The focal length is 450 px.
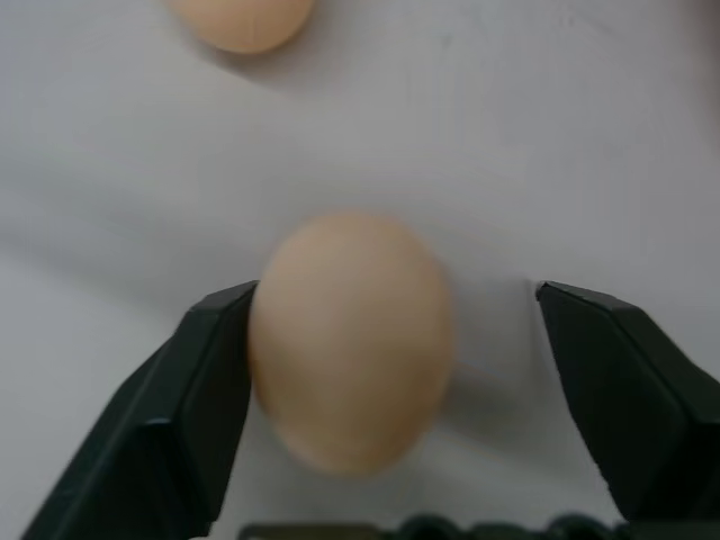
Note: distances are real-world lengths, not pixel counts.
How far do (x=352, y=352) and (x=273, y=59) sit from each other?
8.0 cm

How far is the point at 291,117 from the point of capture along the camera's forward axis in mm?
110

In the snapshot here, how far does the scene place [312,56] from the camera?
113 millimetres

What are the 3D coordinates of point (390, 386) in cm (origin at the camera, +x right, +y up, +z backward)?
(0.5, -2.0, -7.8)

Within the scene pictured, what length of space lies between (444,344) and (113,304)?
0.240 feet

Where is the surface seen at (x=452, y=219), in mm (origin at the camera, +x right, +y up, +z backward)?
(22, 13, -107)

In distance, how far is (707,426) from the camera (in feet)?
0.191

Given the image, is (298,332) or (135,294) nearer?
(298,332)

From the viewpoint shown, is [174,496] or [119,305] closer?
[174,496]

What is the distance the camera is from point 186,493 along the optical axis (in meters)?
0.065

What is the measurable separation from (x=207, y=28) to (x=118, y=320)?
7.0 cm

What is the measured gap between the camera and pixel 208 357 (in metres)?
0.069

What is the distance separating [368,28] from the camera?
116 mm

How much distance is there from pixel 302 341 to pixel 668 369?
0.057 m

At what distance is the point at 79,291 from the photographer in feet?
0.325

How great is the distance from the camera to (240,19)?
3.86 inches

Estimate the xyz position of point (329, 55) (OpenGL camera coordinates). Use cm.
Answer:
(-0.8, 5.6, -11.4)

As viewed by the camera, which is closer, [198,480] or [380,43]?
[198,480]

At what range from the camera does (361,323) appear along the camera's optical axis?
0.077 m

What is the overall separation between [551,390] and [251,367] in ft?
0.220
